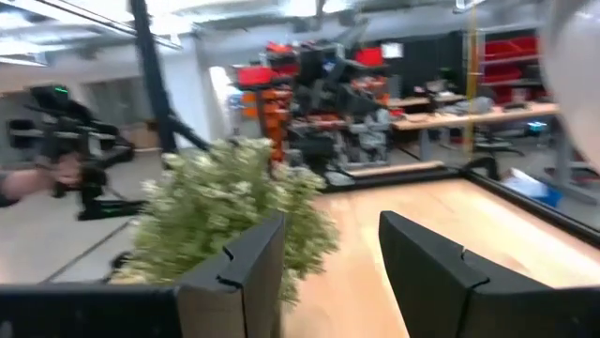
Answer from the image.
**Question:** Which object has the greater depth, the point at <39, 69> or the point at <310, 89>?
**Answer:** The point at <39, 69>

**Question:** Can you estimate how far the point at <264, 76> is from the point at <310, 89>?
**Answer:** About 2.10 m

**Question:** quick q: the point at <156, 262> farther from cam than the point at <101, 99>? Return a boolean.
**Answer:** False

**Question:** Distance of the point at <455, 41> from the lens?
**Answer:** About 4.64 m

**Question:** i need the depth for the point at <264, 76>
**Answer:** About 2.66 m

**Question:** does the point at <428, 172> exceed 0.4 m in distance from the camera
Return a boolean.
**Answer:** True

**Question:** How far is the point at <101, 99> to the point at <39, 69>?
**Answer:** About 0.83 m

